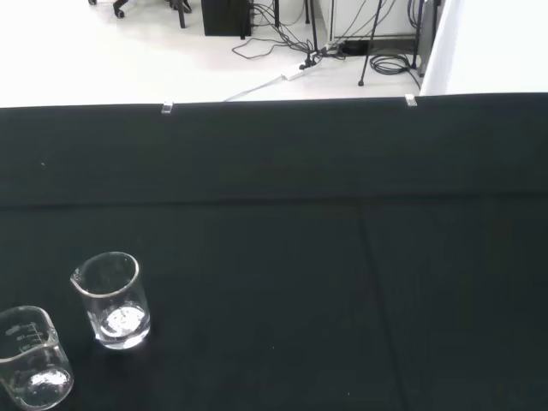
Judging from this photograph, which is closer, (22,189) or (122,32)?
(22,189)

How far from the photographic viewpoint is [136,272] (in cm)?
57.6

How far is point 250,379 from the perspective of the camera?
580mm

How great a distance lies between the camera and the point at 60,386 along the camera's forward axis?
1.839 ft

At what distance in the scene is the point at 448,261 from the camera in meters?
0.717

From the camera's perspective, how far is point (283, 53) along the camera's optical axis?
10.130 feet

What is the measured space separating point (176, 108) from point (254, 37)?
2.369 metres

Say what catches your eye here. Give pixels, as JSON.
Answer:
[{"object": "lipped beaker", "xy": [110, 300]}]

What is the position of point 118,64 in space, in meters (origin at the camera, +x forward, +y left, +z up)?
(2.988, 0.895, 0.806)

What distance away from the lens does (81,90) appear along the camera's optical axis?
2.752 metres

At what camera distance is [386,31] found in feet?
9.766

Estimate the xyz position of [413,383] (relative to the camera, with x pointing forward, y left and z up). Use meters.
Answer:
(0.575, -0.150, -0.193)

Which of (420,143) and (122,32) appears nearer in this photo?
(420,143)

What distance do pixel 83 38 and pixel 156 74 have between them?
73.4cm

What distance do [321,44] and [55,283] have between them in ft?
8.937

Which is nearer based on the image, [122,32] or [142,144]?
[142,144]

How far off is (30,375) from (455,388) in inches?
17.39

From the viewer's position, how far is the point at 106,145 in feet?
3.155
